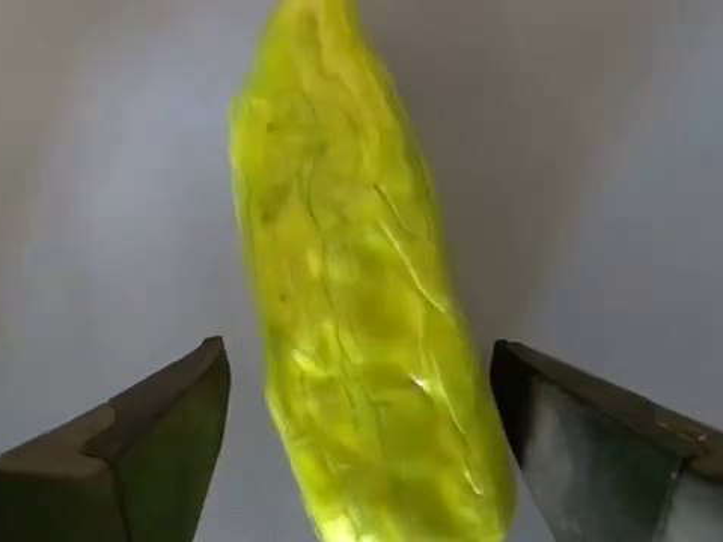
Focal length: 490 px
- Depth reading at the point at (559, 517) in centimeters? Roughly is fine.
- approximately 8 centimetres
- Check which of the point at (440, 357) and the point at (642, 29) is farther from the camera.
- the point at (642, 29)
- Depth to the green cucumber @ (353, 303), please. Answer in centimeters. Roughly is fine.
- approximately 9 centimetres
- Compared to the point at (401, 389), how much farther from the lens is the point at (122, 303) in centimeters? Roughly is fine.
- approximately 3 centimetres
- Camera-to-point at (21, 125) range in centimeters? Roughly is fine.
- approximately 14 centimetres
- Where along the depth axis is the point at (219, 70), counting from the camera in centimeters? Roughly is fine.
- approximately 14 centimetres
- Next, the distance between the green cucumber @ (353, 303) and the point at (642, 29). Answer in centimeters. Roughly is fine.
- approximately 11 centimetres
- How far from the point at (401, 389) is the point at (559, 517) in centimeters? Roughly is fine.
- approximately 3 centimetres
